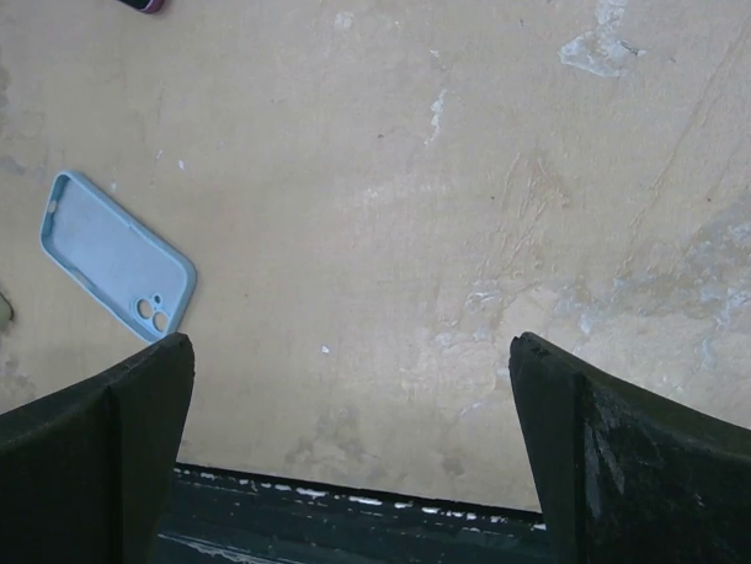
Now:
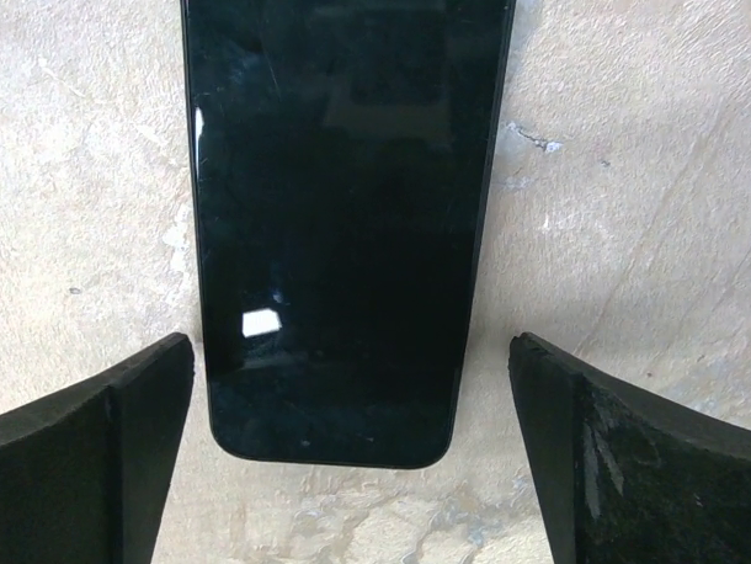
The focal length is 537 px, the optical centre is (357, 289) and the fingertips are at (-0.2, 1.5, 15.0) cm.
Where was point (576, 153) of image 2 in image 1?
[655, 55]
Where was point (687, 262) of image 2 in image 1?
[729, 120]
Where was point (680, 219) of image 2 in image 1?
[721, 93]
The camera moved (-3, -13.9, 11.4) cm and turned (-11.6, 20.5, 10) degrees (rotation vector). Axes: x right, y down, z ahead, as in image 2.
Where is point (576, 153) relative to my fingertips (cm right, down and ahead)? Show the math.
In image 1: (655, 55)
Lens distortion: small
With the camera's turn undone = (655, 55) rotated by (11.6, -20.5, -10) degrees = (405, -86)
Shift in y = -86 - 153 = -239 px
Pixels from centre = -86 - 289 = -375 px
Depth = (focal length * move down - pixels from centre * move ahead) / shift = (537 * (-13.9) - (-375) * 11.4) / (-239) = (-7464.3 - (-4275)) / (-239) = -3189.3 / (-239) = 13.3 cm
Right of the camera = (x - centre x) * depth / focal length = (576 - 357) * 13.3 / 537 = 5.4 cm
Down from the camera = (y - centre y) * depth / focal length = (153 - 289) * 13.3 / 537 = -3.4 cm
From the fingertips = (right, down, depth) - fingertips = (5.4, -3.4, 13.3) - (-0.2, 1.5, 15.0) = (5.6, -4.9, -1.7) cm
Between the fingers? no
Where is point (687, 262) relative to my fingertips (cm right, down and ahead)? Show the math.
In image 1: (729, 120)
Lens distortion: small
With the camera's turn undone = (729, 120) rotated by (11.6, -20.5, -10) degrees = (474, -16)
Shift in y = -16 - 262 = -278 px
Pixels from centre = -16 - 289 = -305 px
Depth = (focal length * move down - pixels from centre * move ahead) / shift = (537 * (-13.9) - (-305) * 11.4) / (-278) = (-7464.3 - (-3477)) / (-278) = -3987.3 / (-278) = 14.3 cm
Right of the camera = (x - centre x) * depth / focal length = (687 - 357) * 14.3 / 537 = 8.8 cm
Down from the camera = (y - centre y) * depth / focal length = (262 - 289) * 14.3 / 537 = -0.7 cm
From the fingertips = (right, down, depth) - fingertips = (8.8, -0.7, 14.3) - (-0.2, 1.5, 15.0) = (9.0, -2.2, -0.7) cm
Between the fingers? no
